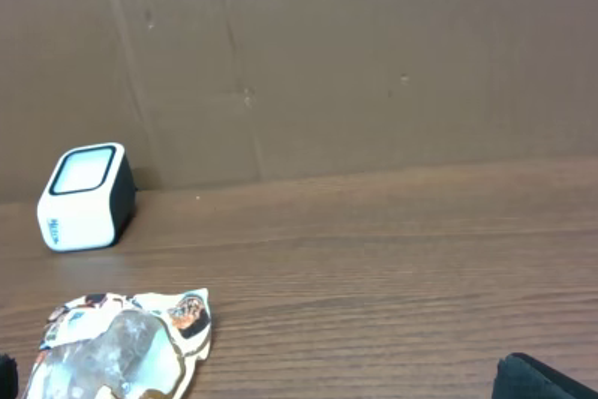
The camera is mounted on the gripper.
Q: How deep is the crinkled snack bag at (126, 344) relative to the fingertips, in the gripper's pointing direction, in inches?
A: about 8.1 in
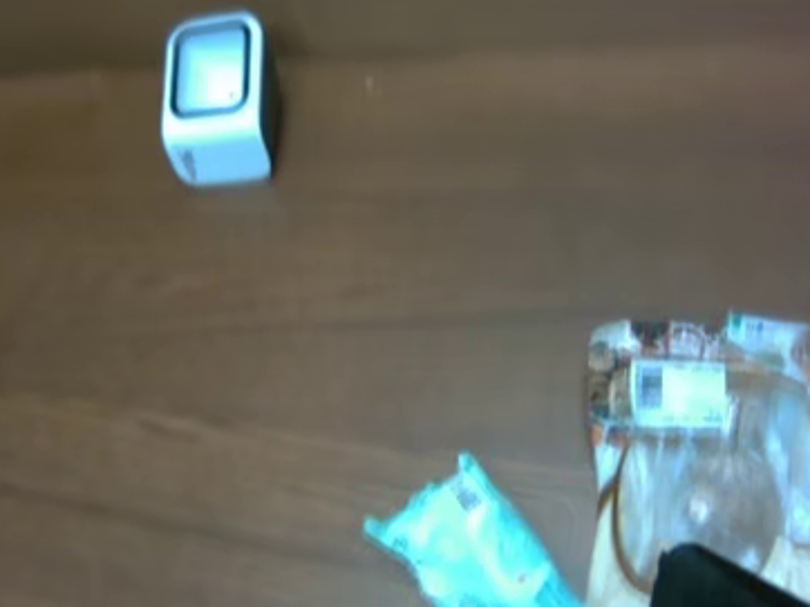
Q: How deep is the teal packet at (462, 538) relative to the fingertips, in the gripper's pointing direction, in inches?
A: about 10.2 in
